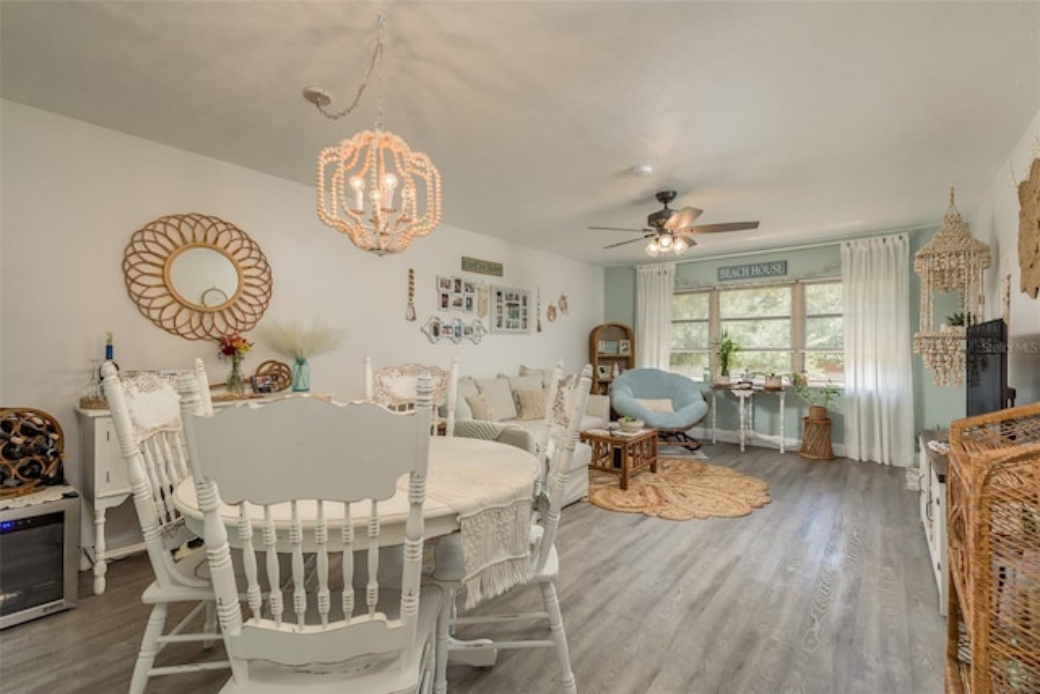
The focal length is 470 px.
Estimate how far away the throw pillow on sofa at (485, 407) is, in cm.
422.3
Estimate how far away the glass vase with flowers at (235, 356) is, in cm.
298.6
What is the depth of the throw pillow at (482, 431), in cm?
366.2
